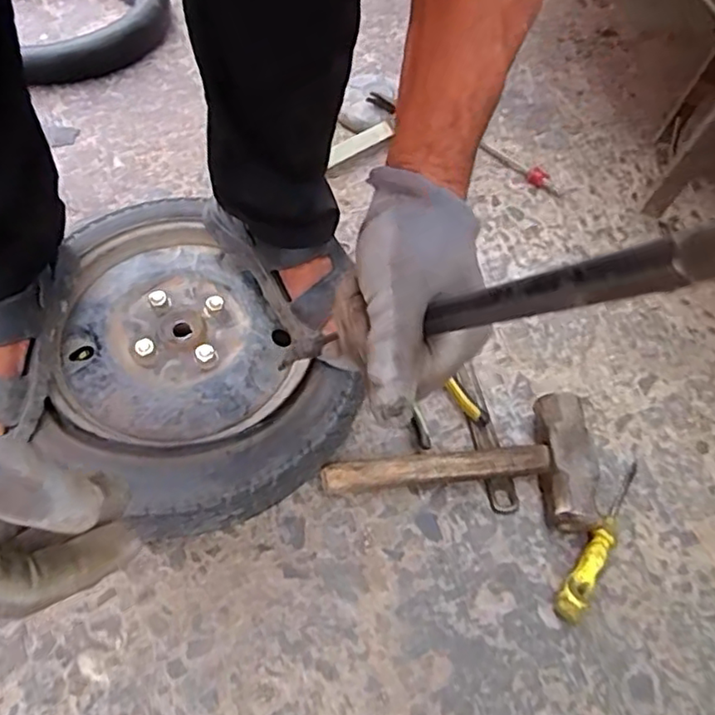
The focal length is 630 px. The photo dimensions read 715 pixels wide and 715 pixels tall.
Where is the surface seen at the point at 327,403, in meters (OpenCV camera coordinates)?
(-0.034, 0.047, 0.686)

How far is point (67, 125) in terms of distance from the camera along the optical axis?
96.3 centimetres

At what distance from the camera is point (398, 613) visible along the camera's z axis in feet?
2.147

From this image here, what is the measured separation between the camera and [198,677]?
0.604 metres

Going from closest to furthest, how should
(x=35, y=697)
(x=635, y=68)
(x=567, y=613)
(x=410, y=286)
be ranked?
(x=410, y=286)
(x=35, y=697)
(x=567, y=613)
(x=635, y=68)

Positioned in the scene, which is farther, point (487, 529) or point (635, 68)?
point (635, 68)

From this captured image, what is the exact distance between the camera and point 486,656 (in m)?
0.645

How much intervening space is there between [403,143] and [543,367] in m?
0.564

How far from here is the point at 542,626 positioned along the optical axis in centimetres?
66.8

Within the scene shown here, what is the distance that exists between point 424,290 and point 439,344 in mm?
32

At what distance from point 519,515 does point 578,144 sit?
69.4 cm

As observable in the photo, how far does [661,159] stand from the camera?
3.567ft

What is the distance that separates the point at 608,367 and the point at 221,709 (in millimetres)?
598

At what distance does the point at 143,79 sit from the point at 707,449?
3.363 feet

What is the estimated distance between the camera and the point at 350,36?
0.496m

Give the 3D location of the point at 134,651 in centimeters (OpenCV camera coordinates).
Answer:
(-21.0, 27.1, 60.5)

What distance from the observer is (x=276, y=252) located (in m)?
0.717

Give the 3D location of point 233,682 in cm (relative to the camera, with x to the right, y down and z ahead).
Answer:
(-11.5, 29.4, 60.5)

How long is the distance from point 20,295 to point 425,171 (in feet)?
1.628

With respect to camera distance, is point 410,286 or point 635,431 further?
point 635,431

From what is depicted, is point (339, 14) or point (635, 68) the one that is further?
point (635, 68)

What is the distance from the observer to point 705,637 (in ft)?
2.260

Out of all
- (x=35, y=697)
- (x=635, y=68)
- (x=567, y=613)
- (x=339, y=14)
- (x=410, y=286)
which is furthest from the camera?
(x=635, y=68)
